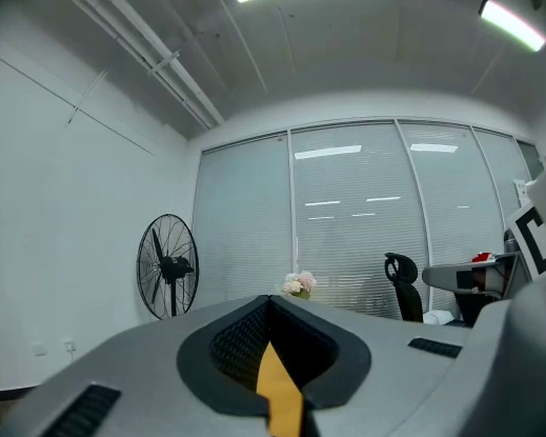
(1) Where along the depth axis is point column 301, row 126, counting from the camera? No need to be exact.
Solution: approx. 150 centimetres
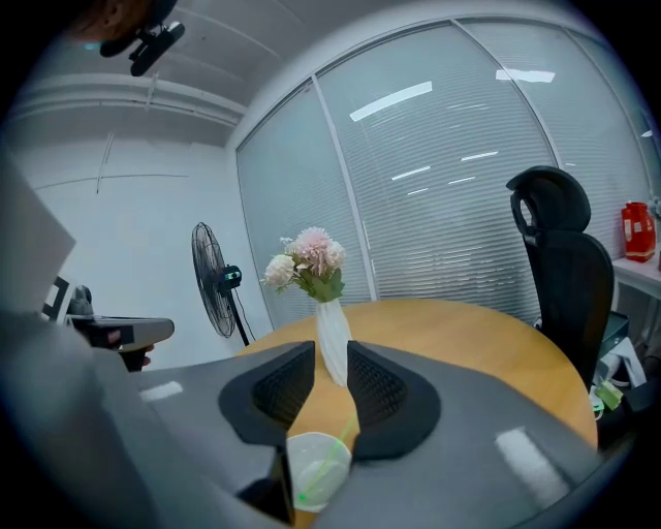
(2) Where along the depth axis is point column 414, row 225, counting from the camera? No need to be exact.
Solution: approx. 69 centimetres
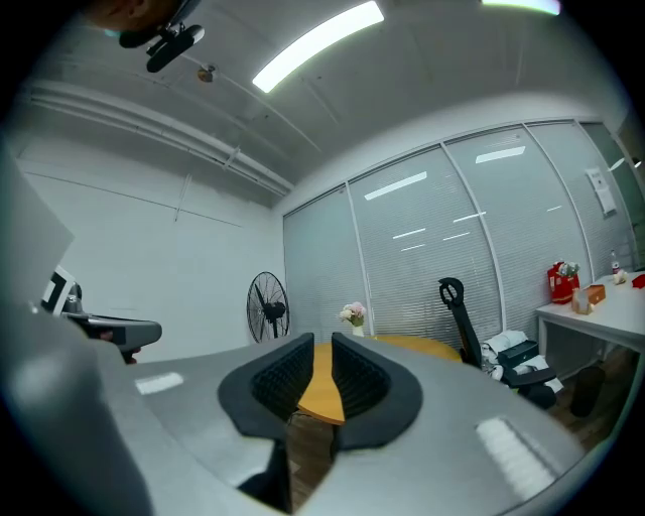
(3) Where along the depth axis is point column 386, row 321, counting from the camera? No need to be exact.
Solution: approx. 125 centimetres
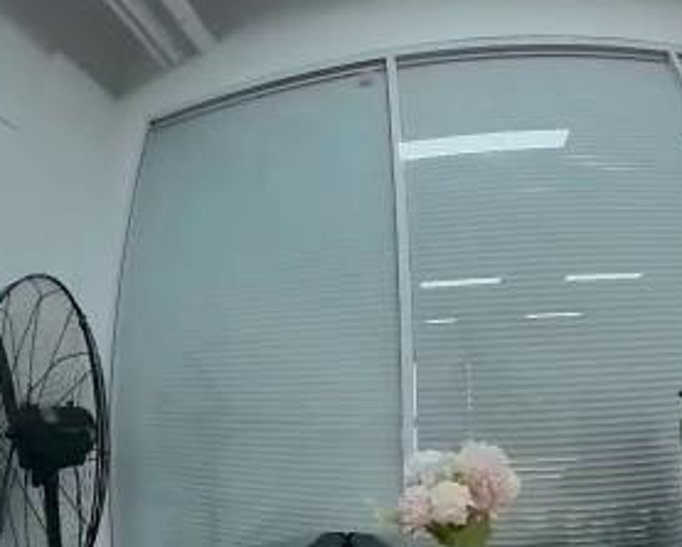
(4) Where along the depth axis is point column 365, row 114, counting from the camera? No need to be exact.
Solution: approx. 135 centimetres
